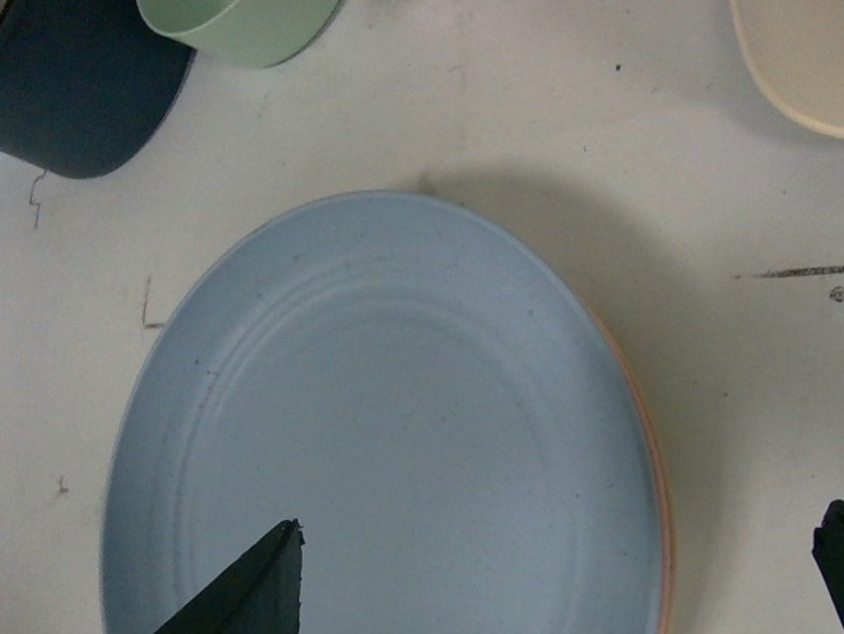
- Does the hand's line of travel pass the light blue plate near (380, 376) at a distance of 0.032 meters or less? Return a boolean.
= False
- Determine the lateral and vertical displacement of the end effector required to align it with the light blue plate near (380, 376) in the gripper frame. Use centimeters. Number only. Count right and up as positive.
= [-4.7, -4.9]
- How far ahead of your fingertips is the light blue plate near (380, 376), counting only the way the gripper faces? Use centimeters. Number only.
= 13.5
